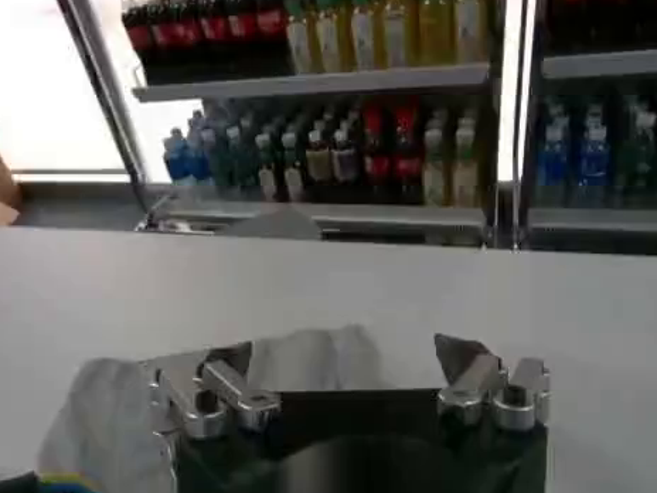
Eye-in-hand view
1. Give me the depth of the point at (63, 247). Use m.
0.43 m
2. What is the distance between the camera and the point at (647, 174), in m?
0.95 m
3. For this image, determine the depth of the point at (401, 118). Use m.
1.07 m
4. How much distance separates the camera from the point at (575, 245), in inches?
42 in
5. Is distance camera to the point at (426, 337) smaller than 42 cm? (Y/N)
Y
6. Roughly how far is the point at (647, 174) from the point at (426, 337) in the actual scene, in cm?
93 cm
